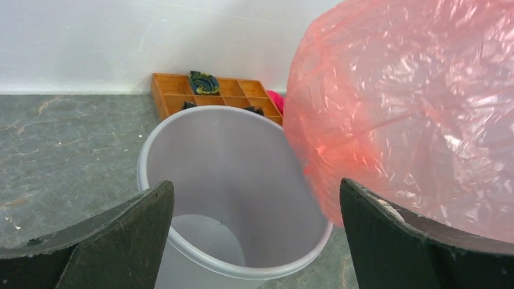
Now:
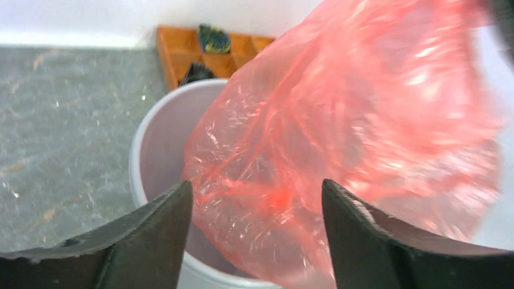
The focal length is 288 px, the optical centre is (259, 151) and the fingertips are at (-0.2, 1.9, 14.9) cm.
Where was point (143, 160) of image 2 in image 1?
[150, 180]
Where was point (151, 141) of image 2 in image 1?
[155, 163]
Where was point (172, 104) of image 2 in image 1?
[171, 127]
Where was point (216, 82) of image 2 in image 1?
[211, 107]
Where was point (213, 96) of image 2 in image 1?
[210, 120]
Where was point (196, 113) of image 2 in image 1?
[193, 135]
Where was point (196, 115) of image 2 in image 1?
[193, 137]
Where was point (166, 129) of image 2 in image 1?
[167, 154]
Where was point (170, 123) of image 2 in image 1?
[170, 146]
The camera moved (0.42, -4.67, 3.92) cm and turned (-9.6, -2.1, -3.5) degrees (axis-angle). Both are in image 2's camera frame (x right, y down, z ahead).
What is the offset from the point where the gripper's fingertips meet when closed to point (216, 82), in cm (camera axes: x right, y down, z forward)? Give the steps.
Same point in image 1: (211, 107)
Lens distortion: small
Corrected for the turn = (211, 107) rotated by (9.6, 2.1, 3.5) degrees = (224, 54)
Disparity in y = 54 - 82 = -28 px
Pixels from centre = 54 - 151 = -97 px
Depth = (focal length * move down - pixels from centre * move ahead) / disparity = (288 * (-4.67) - (-97) * 3.92) / (-28) = (-1344.96 - (-380.24)) / (-28) = -964.72 / (-28) = 34.5 cm
Right of the camera = (x - centre x) * depth / focal length = (216 - 259) * 34.5 / 288 = -5.2 cm
Down from the camera = (y - centre y) * depth / focal length = (82 - 151) * 34.5 / 288 = -8.3 cm
Offset = (right, down, depth) - fingertips = (-5.2, -8.3, 34.5) - (-0.2, 1.9, 14.9) = (-5.0, -10.2, 19.6) cm
Between the fingers? no
